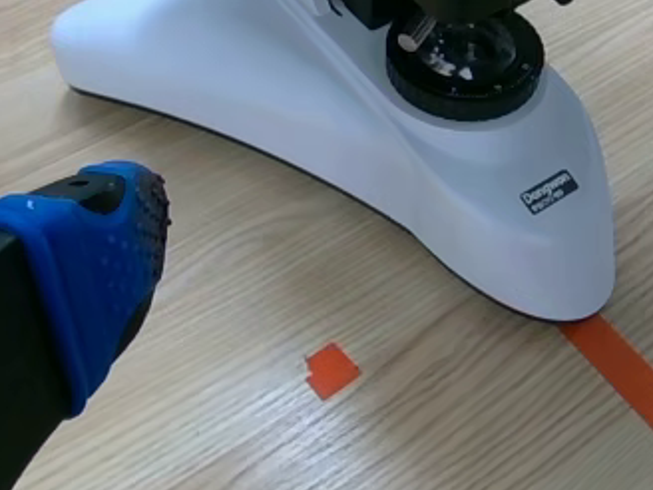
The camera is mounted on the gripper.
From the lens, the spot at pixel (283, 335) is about 0.339 m away.
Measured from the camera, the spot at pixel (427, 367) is 0.327 m away.
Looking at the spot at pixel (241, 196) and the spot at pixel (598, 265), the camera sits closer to the spot at pixel (598, 265).
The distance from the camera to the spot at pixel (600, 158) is 0.321 m.
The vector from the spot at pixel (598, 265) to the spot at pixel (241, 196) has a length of 0.169 m.
